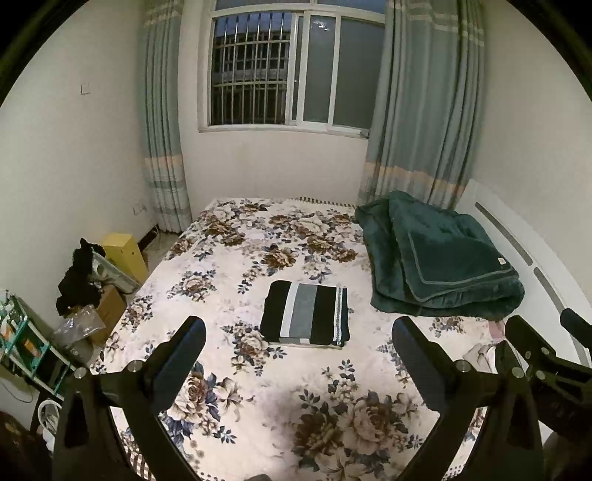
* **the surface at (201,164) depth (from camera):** 1610 millimeters
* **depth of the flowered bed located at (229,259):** 1014 millimeters
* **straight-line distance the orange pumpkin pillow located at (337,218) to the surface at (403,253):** no orange pumpkin pillow visible
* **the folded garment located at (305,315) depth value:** 735 millimeters
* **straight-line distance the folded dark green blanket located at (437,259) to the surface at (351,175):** 1010 millimeters
